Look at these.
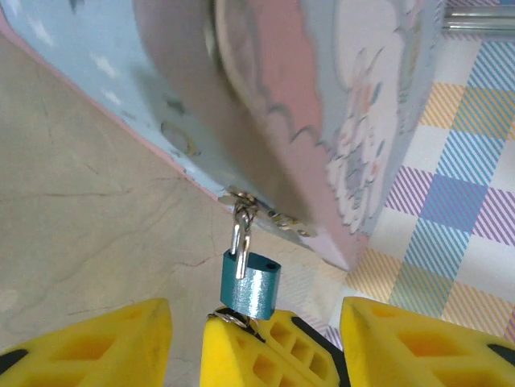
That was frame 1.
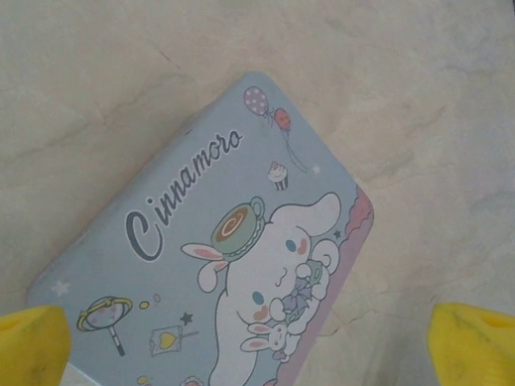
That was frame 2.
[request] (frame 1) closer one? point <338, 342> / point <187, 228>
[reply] Point <187, 228>
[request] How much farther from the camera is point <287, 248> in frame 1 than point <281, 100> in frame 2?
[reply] 57 mm
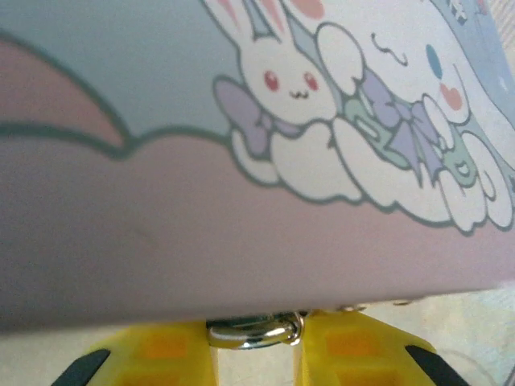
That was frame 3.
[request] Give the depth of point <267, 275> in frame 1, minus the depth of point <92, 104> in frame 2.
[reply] -110 mm
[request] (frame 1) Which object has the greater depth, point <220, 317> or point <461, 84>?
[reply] Point <461, 84>
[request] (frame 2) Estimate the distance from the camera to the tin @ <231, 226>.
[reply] 199 mm
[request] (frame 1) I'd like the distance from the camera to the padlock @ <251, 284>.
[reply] 130 mm
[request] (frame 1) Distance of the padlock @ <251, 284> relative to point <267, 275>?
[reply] 8 mm
